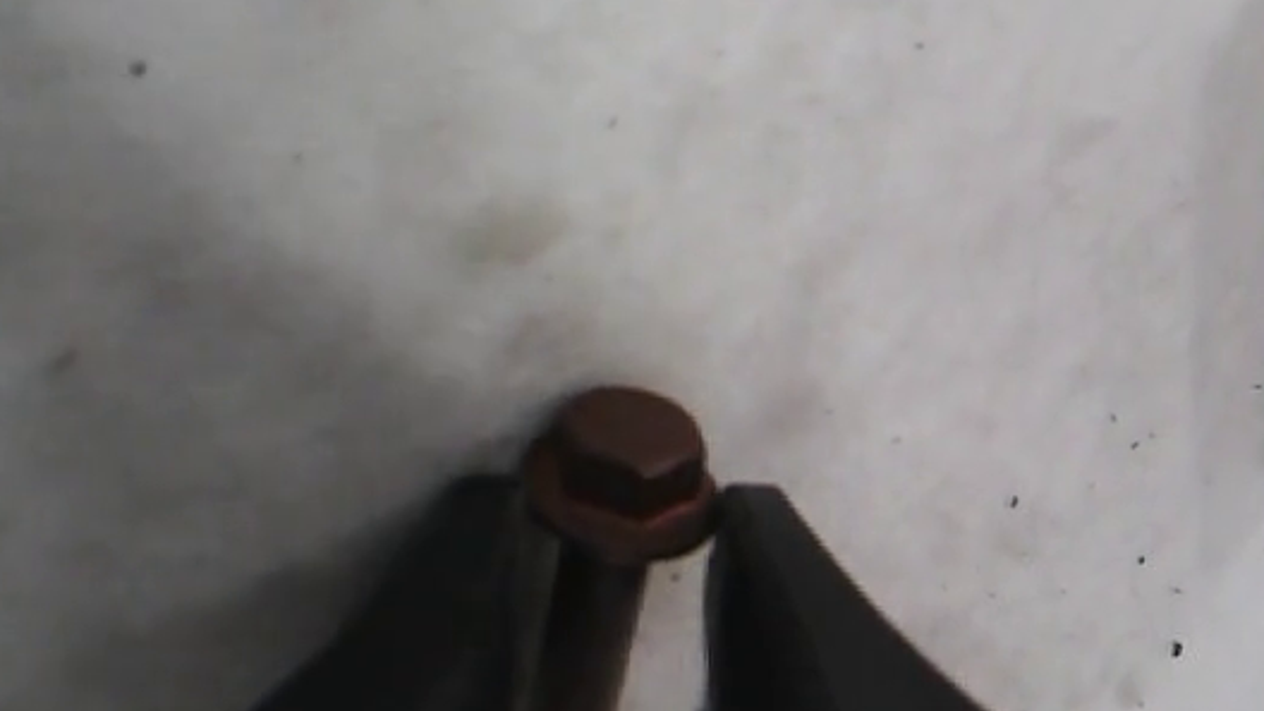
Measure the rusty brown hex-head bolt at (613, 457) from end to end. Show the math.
Actual span ≈ 1.7 cm
Edges: (597, 389), (640, 563)
Span in the image = √((640 − 597)² + (563 − 389)²) = 179 px
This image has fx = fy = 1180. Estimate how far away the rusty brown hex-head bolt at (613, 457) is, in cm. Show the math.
Distance = focal length × actual span / span in the image = 1180 × 1.7 / 179 = 11.2 cm
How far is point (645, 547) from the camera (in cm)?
10.6
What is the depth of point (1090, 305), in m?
0.176
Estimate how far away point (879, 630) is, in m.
0.088
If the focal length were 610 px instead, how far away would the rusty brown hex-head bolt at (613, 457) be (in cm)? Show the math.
Distance = focal length × actual span / span in the image = 610 × 1.7 / 179 = 5.8 cm
